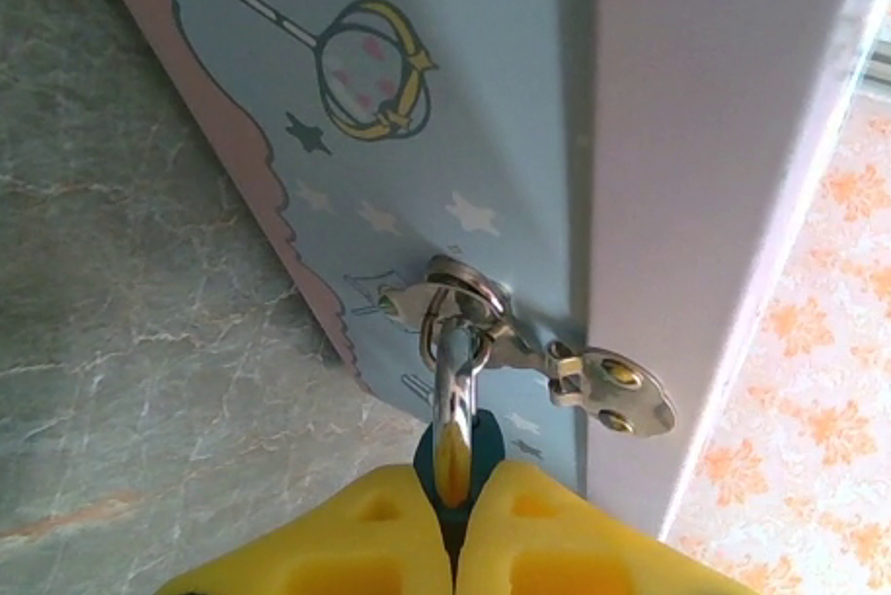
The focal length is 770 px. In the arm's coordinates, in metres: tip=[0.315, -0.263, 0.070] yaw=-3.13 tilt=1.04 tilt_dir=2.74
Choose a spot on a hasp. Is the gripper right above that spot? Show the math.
Hasp: at (613, 391)
Going straight down, the gripper lands at: (130, 315)
Offset right in the picture ≈ 0.024 m
Offset up in the picture ≈ 0.004 m
Picture right, in the arm's axes = (cos(yaw), sin(yaw)) = (cos(-3.13), sin(-3.13)) = (-1.000, -0.012)
Picture up, in the arm's axes = (-sin(yaw), cos(yaw)) = (0.012, -1.000)
Move = offset right × picture right + offset up × picture up = 0.024 × (-1.000, -0.012) + 0.004 × (0.012, -1.000) = (-0.024, -0.004) m
New position = tip + move = (0.315, -0.263) + (-0.024, -0.004) = (0.291, -0.267) m
Length of the move = √((-0.024)² + (-0.004)²) = 0.024 m
Lined up (within 0.02 m)? 0.024 ≥ 0.02, so no
